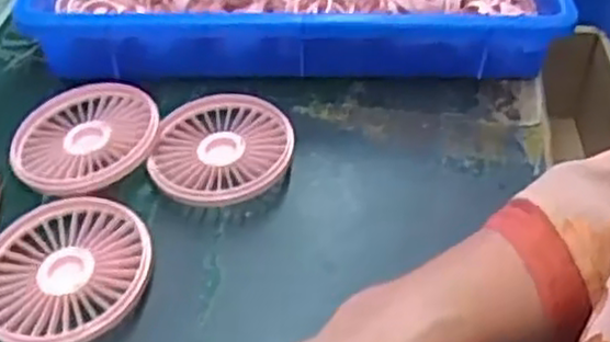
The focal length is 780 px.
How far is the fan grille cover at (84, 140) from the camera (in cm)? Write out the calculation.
Edges: (14, 174), (156, 103)
Physical size ≈ 9.8 cm
Apparent size = √((156 - 14)² + (174 - 103)²) = 159 px
Distance from the camera = focal length · physical size / apparent size = 780 · 9.8 / 159 = 48.1 cm
